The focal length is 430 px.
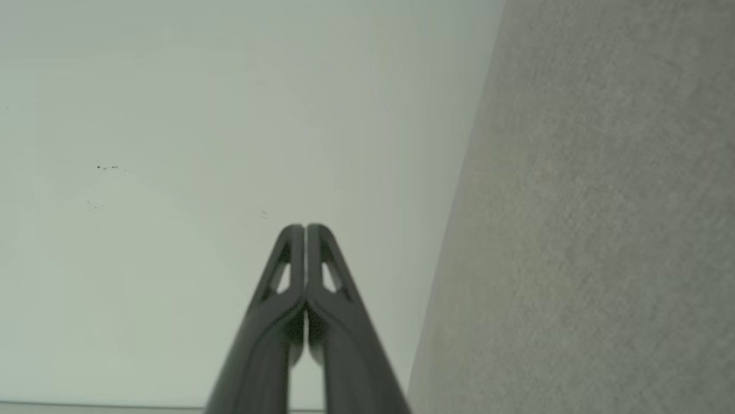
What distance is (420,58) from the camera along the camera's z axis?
587mm

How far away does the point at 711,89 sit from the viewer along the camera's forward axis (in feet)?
0.56

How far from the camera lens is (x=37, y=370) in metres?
0.95

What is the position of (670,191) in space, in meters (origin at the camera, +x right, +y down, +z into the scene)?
(0.121, -0.006, 0.189)

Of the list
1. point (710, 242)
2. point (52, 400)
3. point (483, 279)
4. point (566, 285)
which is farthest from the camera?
point (52, 400)

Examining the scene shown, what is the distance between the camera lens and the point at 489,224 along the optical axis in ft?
1.20

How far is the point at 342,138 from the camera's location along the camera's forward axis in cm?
64.7

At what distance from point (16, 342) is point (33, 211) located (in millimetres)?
438

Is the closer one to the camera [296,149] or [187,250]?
[296,149]

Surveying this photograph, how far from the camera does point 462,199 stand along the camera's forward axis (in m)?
0.44

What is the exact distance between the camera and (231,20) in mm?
536

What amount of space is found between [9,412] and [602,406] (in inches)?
49.14

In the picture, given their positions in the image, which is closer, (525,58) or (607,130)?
(607,130)

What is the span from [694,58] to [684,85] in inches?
0.40

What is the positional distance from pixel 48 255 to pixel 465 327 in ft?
2.55

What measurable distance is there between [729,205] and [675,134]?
0.04 meters

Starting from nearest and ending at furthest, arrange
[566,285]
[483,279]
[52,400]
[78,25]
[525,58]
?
[566,285] < [525,58] < [483,279] < [78,25] < [52,400]

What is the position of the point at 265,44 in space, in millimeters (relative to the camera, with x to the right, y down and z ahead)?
(-136, -217, 558)

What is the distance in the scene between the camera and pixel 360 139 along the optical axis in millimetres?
651

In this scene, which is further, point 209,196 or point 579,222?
point 209,196

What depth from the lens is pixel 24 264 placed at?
2.443ft

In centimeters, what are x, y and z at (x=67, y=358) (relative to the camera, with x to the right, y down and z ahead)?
(-72.2, 36.8, 92.2)

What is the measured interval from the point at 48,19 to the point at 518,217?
62.0cm
